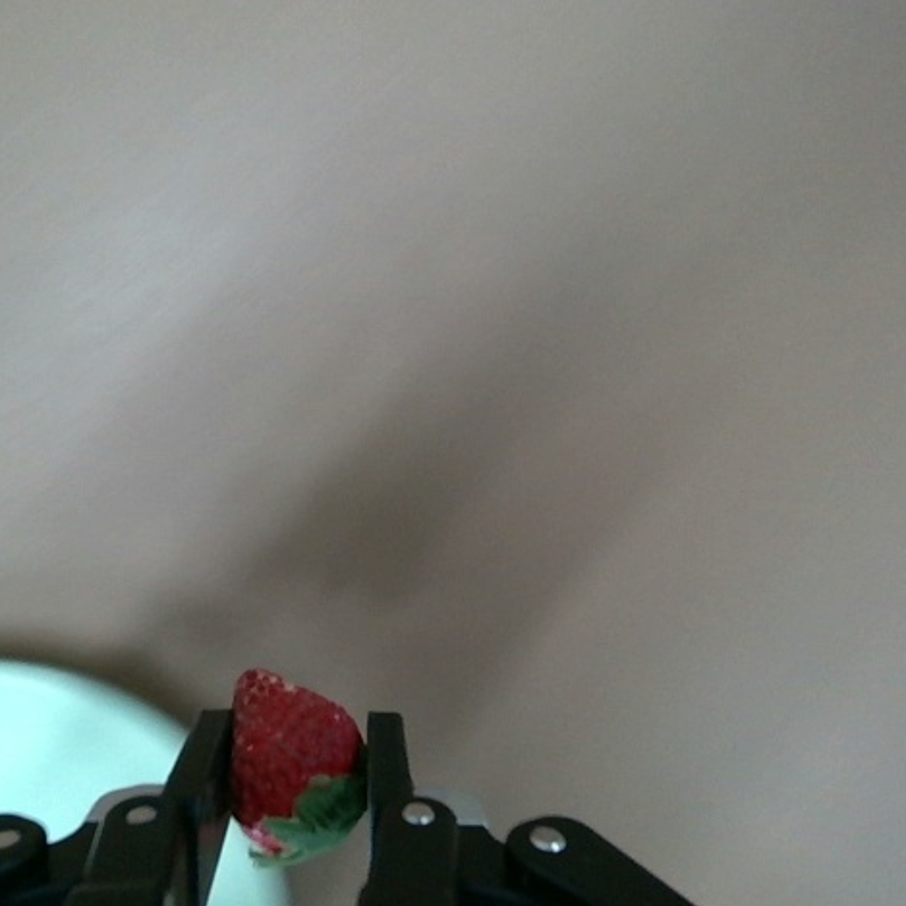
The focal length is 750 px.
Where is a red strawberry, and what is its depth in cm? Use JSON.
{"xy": [296, 762], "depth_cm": 14.3}
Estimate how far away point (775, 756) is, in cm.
28.6
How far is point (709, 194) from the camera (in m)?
0.244
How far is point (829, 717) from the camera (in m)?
0.286
